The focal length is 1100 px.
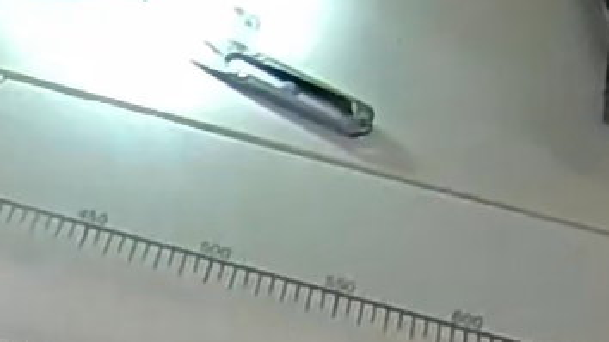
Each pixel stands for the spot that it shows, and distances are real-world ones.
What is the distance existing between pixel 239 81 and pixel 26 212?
12.0 centimetres

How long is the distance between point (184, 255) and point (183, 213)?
1.8 cm

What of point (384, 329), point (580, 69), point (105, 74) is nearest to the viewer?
point (384, 329)

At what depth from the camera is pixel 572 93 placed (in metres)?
0.535

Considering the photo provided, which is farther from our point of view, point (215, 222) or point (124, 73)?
point (124, 73)

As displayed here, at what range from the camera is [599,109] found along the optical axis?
527mm

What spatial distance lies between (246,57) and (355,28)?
0.065 metres

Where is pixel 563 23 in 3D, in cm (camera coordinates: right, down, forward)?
(12.8, -7.4, 56.5)

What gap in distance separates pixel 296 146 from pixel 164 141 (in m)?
0.057

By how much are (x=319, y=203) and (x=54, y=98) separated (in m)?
0.124

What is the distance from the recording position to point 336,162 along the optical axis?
1.549 feet

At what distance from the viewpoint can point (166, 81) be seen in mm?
491

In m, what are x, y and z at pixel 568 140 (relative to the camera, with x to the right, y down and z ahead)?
(0.119, -0.014, 0.514)

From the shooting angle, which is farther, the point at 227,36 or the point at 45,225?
the point at 227,36

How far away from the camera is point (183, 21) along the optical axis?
0.519m

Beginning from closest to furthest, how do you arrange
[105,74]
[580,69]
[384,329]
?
1. [384,329]
2. [105,74]
3. [580,69]

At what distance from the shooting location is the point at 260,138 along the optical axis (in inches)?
18.74

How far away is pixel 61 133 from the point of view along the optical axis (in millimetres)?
458

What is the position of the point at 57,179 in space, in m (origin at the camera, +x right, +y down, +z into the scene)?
(-0.101, 0.003, 0.441)

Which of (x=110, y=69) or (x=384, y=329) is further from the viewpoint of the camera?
(x=110, y=69)

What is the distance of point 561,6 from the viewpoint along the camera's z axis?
1.874 ft

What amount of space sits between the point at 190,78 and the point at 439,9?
144 mm

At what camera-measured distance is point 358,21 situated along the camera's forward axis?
1.799ft
